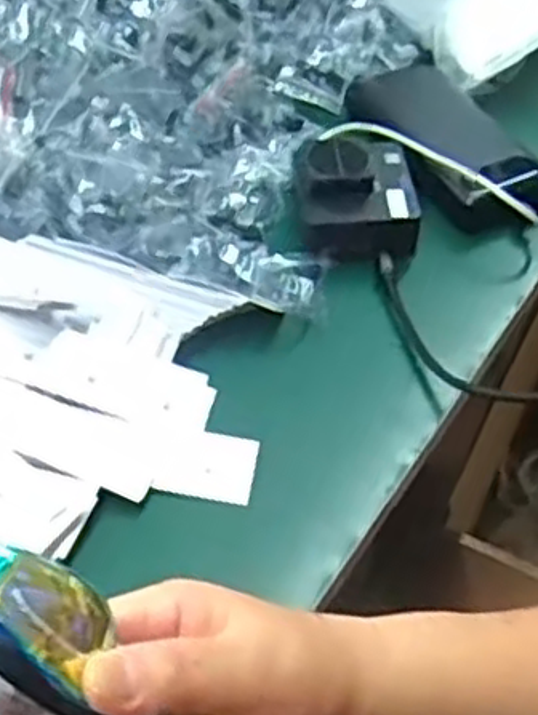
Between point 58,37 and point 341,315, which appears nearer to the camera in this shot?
point 341,315

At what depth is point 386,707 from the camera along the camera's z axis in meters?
0.381

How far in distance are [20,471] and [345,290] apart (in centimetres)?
22.4

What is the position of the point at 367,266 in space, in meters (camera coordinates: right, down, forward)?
(0.062, -0.058, 0.615)

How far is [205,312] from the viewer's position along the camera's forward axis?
21.68 inches

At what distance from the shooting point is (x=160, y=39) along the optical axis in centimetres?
67.9

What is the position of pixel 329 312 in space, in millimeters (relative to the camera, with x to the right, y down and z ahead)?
(36, -27, 577)

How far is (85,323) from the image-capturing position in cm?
53.9

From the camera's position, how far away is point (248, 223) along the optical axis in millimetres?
618

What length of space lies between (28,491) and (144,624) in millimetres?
140

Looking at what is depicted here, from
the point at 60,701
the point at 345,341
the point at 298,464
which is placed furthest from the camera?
the point at 345,341

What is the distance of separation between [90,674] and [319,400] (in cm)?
25.0

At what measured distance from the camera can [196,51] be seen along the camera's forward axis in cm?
69.1

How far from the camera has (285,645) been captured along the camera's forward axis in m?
0.358

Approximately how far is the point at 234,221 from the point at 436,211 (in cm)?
13.2

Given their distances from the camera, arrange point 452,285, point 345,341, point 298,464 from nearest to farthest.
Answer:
1. point 298,464
2. point 345,341
3. point 452,285

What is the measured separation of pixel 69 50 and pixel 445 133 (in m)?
0.284

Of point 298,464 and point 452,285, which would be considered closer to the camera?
point 298,464

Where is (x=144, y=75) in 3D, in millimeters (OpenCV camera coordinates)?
(-84, -190, 655)

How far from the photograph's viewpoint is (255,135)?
2.248 ft

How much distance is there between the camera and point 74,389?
514 millimetres

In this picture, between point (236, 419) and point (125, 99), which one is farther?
point (125, 99)

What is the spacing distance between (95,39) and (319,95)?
0.166 meters
